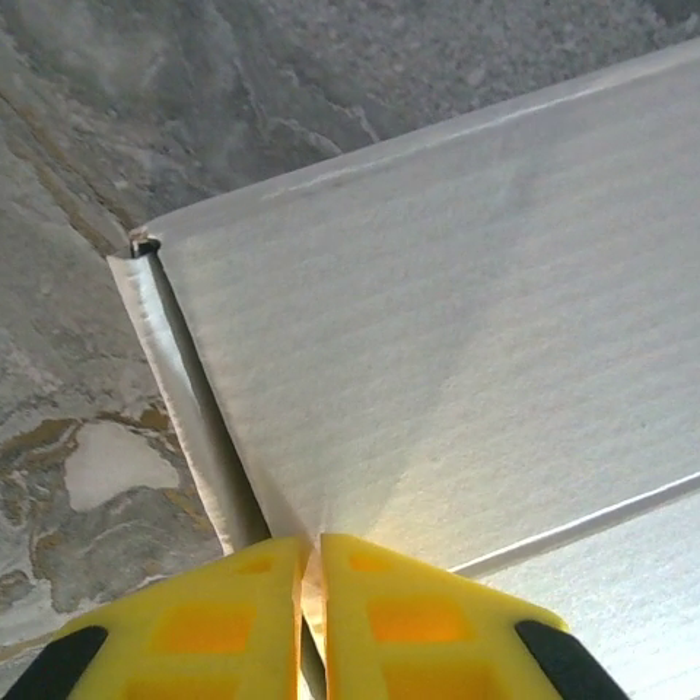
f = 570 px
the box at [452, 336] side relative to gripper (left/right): Right.
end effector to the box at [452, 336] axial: 26 millimetres.
